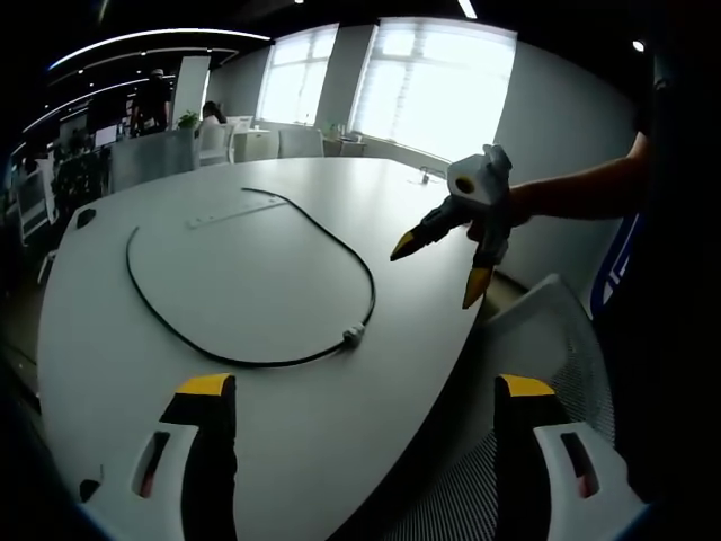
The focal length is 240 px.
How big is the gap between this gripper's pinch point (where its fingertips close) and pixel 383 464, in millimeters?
150

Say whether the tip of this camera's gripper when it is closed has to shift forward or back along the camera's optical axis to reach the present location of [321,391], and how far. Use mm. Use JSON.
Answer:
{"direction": "forward", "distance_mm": 125}

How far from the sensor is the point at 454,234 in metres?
0.745

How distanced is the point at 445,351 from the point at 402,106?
9.450ft

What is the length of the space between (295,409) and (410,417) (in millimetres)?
129

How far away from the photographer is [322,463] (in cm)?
17.2

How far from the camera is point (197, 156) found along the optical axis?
76.06 inches

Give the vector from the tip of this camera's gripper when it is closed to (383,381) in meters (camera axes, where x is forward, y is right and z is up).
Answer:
(0.153, 0.020, -0.074)

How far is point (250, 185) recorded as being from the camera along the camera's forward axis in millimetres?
738

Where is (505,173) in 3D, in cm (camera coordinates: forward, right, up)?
(23.1, 16.9, 12.0)

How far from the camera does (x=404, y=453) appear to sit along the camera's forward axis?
19.9cm

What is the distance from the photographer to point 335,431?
0.205 metres

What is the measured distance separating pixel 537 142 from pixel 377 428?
247.0 cm

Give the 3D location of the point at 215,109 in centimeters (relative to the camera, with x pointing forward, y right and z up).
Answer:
(199.3, -183.3, 201.9)

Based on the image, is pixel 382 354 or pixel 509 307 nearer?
pixel 382 354

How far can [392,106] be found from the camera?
236.5 centimetres

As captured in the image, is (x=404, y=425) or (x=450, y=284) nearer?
(x=404, y=425)

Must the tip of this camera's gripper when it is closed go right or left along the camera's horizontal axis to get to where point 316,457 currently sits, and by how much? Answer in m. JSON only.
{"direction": "left", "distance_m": 0.050}

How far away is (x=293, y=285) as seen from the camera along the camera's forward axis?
1.233 ft

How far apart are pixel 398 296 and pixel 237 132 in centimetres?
365.0

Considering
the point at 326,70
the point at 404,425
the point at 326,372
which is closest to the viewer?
the point at 404,425

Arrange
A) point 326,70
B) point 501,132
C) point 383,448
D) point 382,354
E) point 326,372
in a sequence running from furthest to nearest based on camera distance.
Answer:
point 326,70 → point 501,132 → point 382,354 → point 326,372 → point 383,448

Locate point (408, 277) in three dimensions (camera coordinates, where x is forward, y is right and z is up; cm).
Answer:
(47.1, 8.9, -0.9)

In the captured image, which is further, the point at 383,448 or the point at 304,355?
the point at 304,355

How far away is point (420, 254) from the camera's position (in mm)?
571

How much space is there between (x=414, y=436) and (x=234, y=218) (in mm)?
577

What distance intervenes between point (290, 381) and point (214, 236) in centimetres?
36.7
